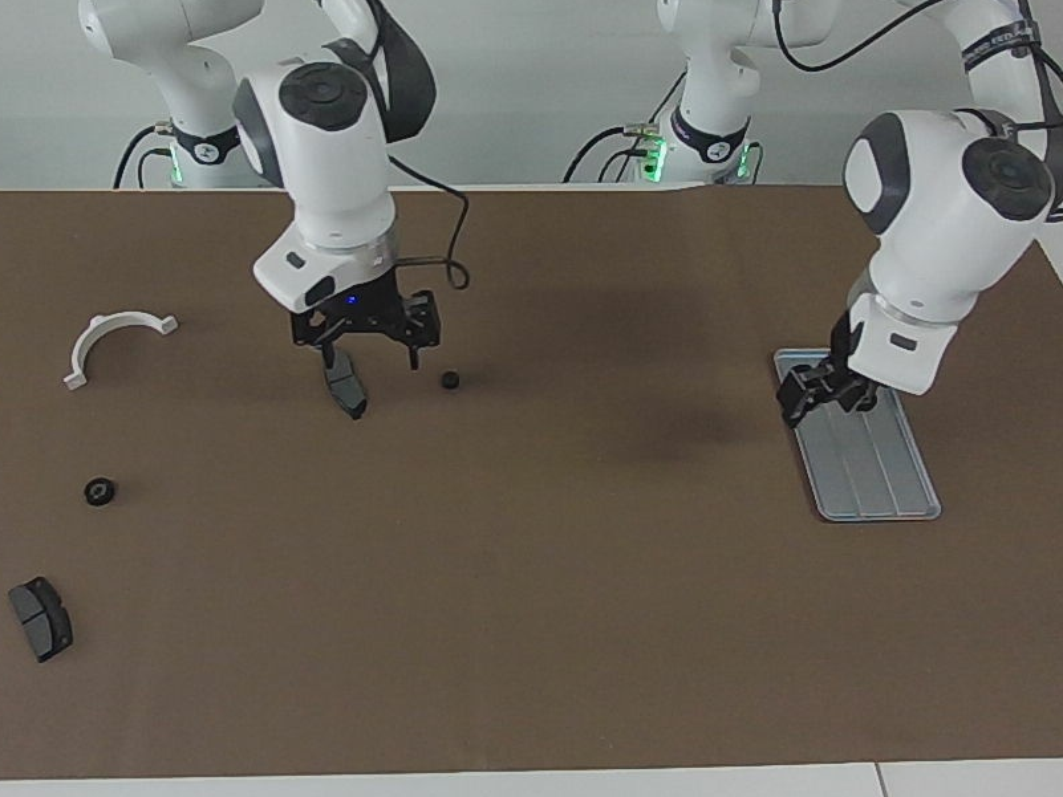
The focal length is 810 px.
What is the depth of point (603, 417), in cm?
101.5
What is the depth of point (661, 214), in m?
1.222
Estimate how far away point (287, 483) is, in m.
0.949
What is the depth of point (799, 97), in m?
1.924
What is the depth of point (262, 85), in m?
0.677
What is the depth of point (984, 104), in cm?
73.5
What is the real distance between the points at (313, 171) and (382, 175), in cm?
6.4
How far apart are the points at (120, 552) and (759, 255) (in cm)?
91.8
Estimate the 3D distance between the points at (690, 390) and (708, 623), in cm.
29.6
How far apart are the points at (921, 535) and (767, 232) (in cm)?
47.2
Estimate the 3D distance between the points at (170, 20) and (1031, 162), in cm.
100.2
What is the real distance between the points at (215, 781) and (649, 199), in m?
0.945
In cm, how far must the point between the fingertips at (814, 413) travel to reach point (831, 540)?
15.7
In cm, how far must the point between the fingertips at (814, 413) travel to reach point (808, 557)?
16.5
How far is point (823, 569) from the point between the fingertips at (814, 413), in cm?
17.7
